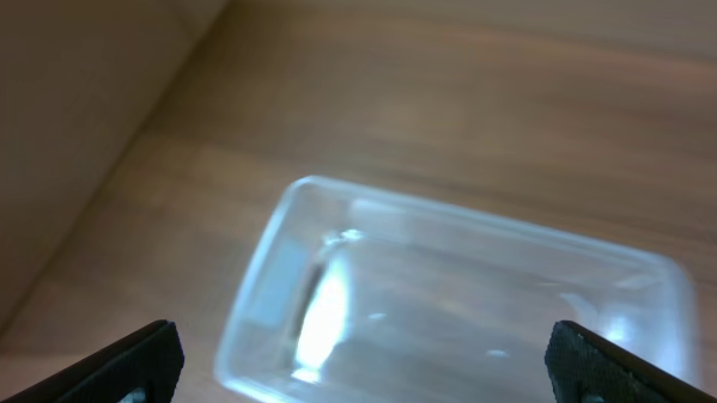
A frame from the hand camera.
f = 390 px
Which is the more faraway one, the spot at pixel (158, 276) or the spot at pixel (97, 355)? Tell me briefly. The spot at pixel (158, 276).
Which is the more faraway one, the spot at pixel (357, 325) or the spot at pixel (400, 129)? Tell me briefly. The spot at pixel (400, 129).
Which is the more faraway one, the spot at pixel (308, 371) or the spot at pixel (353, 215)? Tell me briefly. The spot at pixel (353, 215).
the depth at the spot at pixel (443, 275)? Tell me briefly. 40.1 centimetres, roughly.
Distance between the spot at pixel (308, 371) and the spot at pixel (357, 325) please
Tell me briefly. 6.5 centimetres or so.
